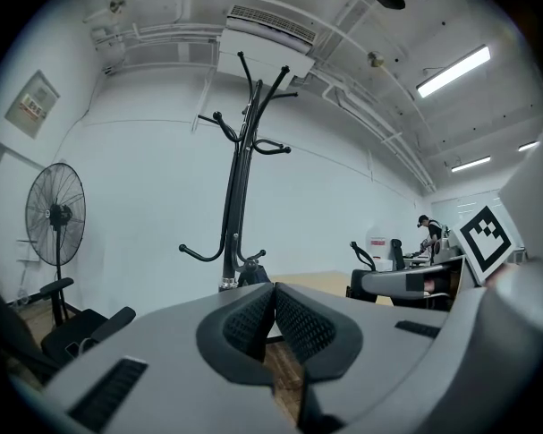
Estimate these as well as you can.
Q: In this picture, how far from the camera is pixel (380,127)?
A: 1.585 m.
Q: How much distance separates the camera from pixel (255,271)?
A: 0.389 m.
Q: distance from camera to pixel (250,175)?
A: 1.301 m.
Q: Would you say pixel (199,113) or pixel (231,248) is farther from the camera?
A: Pixel (199,113).
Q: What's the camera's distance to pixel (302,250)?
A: 1.377 m.
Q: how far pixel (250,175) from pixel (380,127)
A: 2.226 m.
